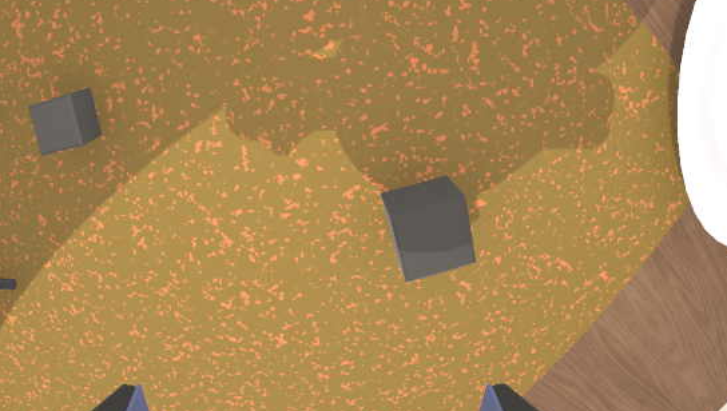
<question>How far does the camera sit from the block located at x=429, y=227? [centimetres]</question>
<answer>It's 17.9 centimetres away.</answer>
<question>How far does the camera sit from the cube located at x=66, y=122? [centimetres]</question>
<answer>It's 15.7 centimetres away.</answer>
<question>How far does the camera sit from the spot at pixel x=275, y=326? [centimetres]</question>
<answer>It's 22.3 centimetres away.</answer>
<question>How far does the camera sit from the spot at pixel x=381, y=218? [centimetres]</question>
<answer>It's 20.8 centimetres away.</answer>
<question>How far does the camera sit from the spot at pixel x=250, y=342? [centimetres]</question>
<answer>It's 22.5 centimetres away.</answer>
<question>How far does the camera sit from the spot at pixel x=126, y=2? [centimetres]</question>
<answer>It's 16.3 centimetres away.</answer>
